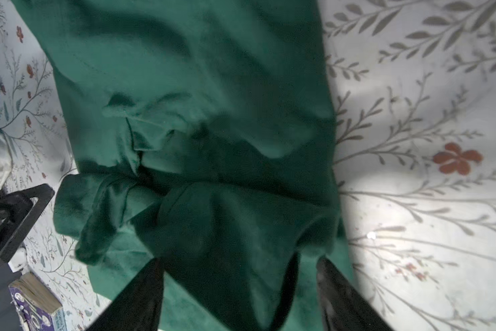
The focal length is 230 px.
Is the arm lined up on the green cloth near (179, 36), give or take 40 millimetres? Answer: No
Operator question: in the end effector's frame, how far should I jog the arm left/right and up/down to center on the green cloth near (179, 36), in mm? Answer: You'd move 33 millimetres to the left and 80 millimetres up.
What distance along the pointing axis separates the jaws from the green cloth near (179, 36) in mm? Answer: The green cloth near (179, 36) is 77 millimetres ahead.
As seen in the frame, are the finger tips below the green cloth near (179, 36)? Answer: Yes.
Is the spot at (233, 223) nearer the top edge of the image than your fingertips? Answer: Yes.
